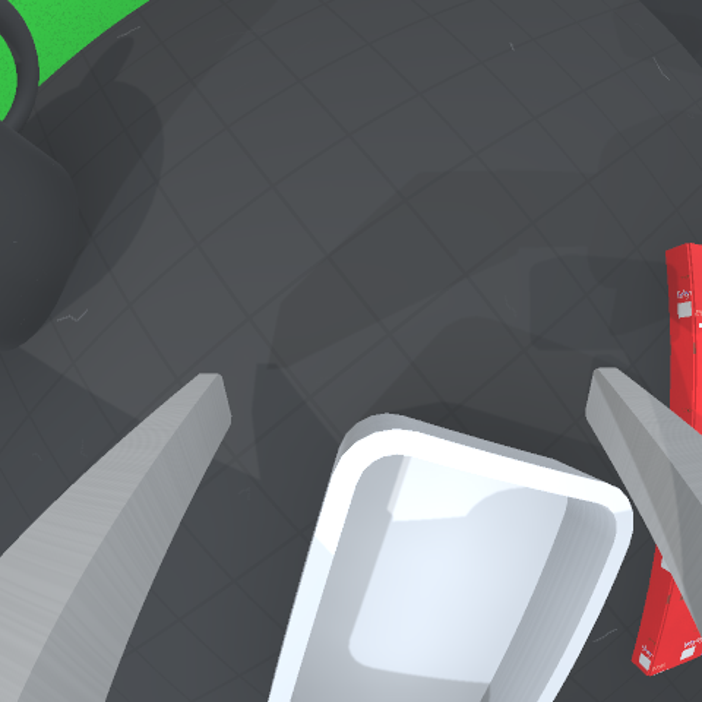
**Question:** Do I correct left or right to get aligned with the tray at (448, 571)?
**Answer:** right

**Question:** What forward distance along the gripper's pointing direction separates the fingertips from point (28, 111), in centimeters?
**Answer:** roughly 3.6 cm

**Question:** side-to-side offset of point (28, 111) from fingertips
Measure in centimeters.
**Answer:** 14.3 cm left

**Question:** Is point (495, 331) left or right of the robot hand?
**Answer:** right

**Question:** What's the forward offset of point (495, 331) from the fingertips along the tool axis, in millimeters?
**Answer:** roughly 35 mm

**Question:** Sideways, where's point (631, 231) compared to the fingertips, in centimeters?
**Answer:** 8.7 cm right

